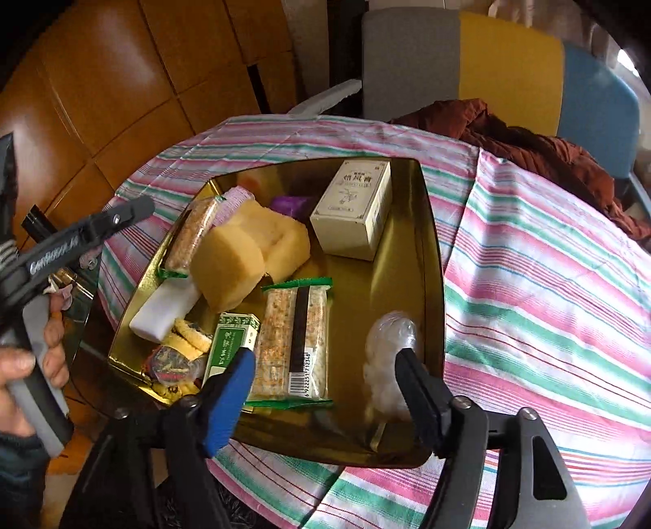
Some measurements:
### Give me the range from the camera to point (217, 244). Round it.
Around 18 cm

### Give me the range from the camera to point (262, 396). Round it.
Around 16 cm

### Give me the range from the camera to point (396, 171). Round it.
Around 25 cm

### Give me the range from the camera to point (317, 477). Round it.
Around 14 cm

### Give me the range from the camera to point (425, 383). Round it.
Around 8 cm

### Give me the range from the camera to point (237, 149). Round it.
Around 46 cm

